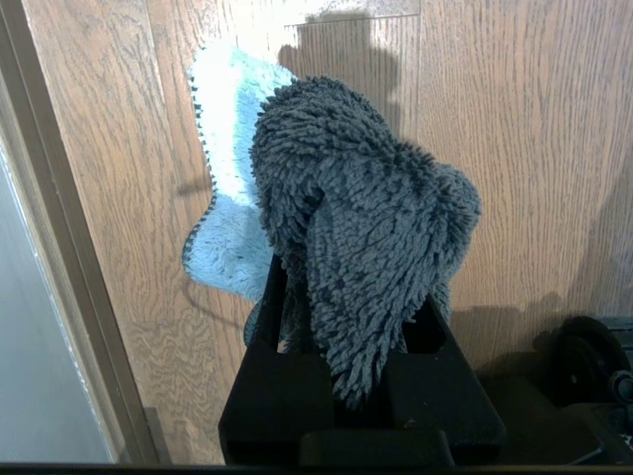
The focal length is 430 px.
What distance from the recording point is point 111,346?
0.573 m

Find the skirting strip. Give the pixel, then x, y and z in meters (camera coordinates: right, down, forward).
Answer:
[57,218], at (-0.291, -0.022, 0.471)

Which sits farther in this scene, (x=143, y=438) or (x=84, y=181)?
(x=143, y=438)

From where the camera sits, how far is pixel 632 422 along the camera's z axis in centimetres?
39.6

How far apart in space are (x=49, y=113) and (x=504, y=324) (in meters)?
0.612

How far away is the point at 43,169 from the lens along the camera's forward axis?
452mm

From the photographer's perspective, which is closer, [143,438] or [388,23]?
[388,23]

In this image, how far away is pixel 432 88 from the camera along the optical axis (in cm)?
45.9

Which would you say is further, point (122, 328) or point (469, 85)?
point (122, 328)

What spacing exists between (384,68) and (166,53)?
0.228m

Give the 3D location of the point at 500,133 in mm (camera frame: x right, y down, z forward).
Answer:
(201, -114, 477)

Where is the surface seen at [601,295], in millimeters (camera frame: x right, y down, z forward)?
(366, 75, 560)

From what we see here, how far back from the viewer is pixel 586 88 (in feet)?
1.502

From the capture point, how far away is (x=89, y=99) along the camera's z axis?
465mm

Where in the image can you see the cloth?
(360, 218)

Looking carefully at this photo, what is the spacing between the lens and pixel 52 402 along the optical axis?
1.572 ft

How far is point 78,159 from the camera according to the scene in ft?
1.617

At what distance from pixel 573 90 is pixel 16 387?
658 mm

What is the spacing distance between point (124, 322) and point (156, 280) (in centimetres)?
8.8
